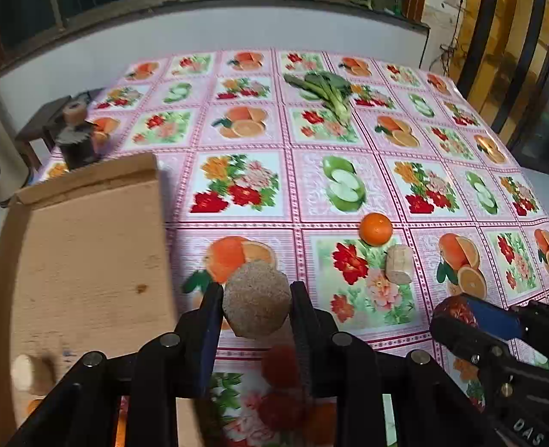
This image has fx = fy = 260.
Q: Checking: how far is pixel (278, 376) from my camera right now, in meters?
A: 0.169 m
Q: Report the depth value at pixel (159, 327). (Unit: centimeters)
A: 18.8 cm
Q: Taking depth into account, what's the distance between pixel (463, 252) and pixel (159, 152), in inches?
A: 15.8 in
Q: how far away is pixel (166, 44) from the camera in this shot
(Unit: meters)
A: 1.022 m
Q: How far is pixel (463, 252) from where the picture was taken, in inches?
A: 9.9 in
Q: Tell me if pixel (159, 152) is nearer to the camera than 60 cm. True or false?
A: True
